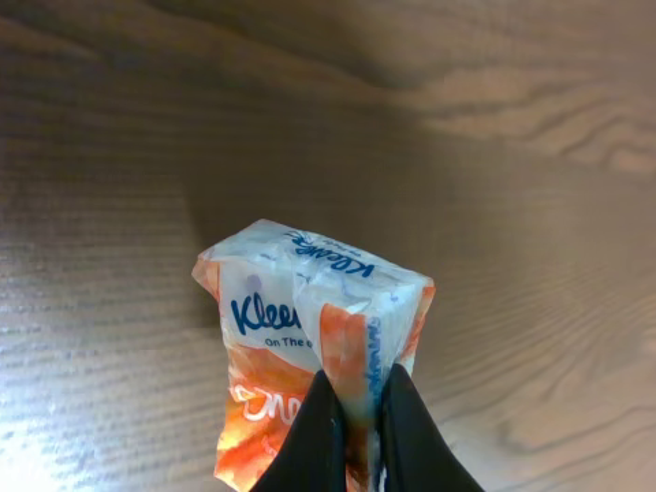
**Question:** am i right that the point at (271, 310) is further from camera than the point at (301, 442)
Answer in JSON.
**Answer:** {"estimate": true}

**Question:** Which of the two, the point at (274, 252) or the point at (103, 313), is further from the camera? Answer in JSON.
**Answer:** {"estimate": "point at (103, 313)"}

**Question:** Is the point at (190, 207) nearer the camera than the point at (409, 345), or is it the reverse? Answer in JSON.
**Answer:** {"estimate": "point at (409, 345)"}

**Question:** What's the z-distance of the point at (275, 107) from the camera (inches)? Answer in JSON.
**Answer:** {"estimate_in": 6.9}

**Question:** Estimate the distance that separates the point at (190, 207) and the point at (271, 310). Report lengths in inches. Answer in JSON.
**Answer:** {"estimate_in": 2.9}

